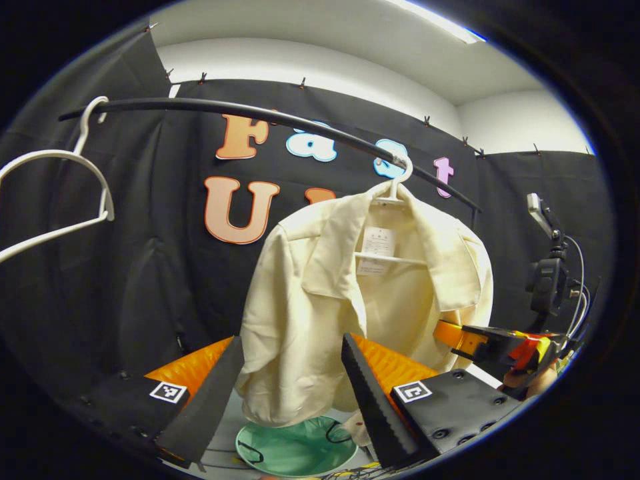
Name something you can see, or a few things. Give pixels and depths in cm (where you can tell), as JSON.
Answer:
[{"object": "cream shirt", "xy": [327, 300], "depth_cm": 31.0}, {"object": "stand", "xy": [547, 279]}, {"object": "black rail", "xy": [240, 111], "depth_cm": 18.4}, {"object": "green laundry hamper", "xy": [293, 450]}, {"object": "empty white hanger", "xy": [33, 199]}]

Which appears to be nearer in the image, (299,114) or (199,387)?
(199,387)

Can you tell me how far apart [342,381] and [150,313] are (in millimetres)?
821

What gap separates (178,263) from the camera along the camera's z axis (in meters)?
0.80

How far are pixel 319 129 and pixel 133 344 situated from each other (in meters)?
0.98

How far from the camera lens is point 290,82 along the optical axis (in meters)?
0.87

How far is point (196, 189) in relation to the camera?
782 mm

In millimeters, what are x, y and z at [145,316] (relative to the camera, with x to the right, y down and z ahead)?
(-703, 360, 598)

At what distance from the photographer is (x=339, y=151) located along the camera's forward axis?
0.87 metres

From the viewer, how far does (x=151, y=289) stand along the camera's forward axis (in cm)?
66.1

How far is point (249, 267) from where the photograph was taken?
85.7cm

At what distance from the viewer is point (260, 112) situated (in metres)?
0.19

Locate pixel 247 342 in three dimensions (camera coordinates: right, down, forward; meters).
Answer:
(-0.115, 0.193, 0.300)

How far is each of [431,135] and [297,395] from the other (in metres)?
1.38

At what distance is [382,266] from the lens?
1.010 feet

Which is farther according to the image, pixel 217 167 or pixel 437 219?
pixel 217 167

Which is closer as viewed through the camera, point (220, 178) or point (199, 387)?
point (199, 387)

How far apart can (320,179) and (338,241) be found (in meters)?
0.62
